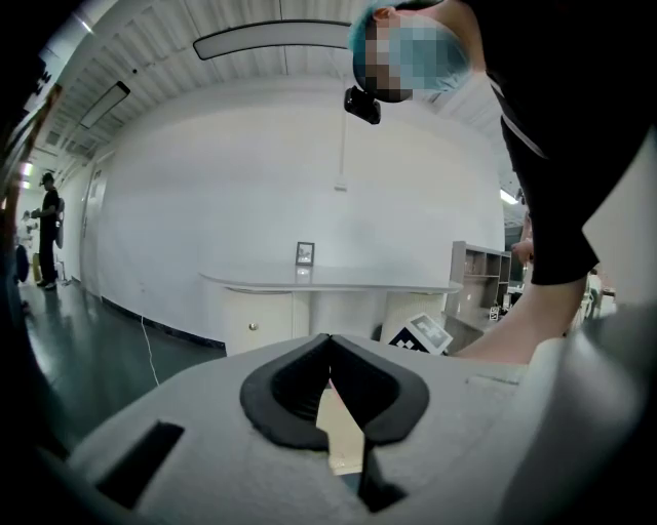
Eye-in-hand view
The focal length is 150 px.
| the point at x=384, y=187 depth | 105.6 centimeters |
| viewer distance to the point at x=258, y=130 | 95.0 centimeters |
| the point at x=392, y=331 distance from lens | 67.7 centimeters |
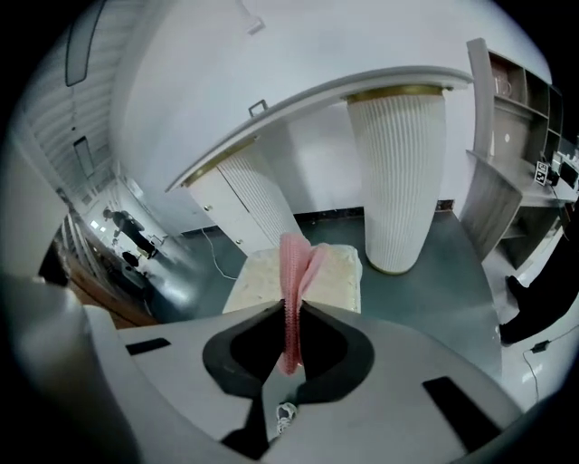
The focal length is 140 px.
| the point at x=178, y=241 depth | 236.9 centimeters |
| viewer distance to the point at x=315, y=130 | 63.9 centimeters |
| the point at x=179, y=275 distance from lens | 147.2 centimeters |
